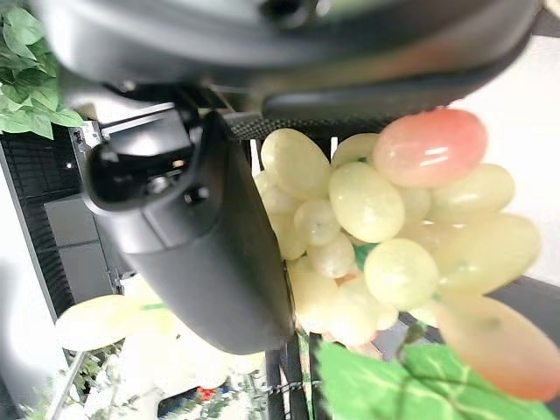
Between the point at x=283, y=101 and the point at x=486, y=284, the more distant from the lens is the point at x=486, y=284.
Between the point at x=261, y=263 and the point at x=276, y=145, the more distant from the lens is the point at x=276, y=145.
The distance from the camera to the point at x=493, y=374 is 0.08 meters.
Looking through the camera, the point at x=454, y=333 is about 0.09 meters away.
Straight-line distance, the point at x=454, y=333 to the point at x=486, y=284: 0.02 meters.
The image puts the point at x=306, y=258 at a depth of 0.10 meters.
